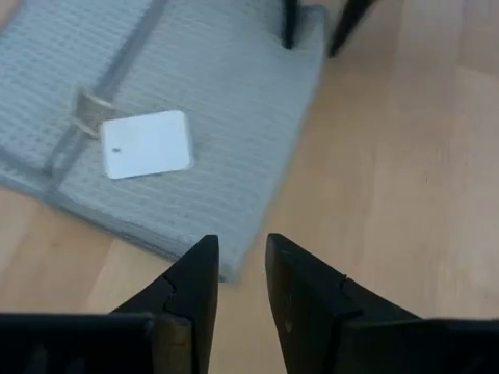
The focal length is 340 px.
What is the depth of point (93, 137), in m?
0.207
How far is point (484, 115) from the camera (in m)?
0.237
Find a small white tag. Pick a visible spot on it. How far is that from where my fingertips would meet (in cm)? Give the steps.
Where the fingertips would meet: pixel (244, 249), depth: about 11.0 cm
Small white tag: pixel (146, 140), depth: about 20.8 cm
Forward = object depth - fingertip depth = 20.8 - 11.0 = 9.8 cm
Right of the fingertips: about -5.1 cm
Down from the fingertips: about -5.0 cm
Straight-line distance = sqrt(forward^2 + right^2 + down^2) = sqrt(9.8^2 + (-5.1)^2 + (-5.0)^2) = 12.1 cm
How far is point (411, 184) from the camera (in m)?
0.214
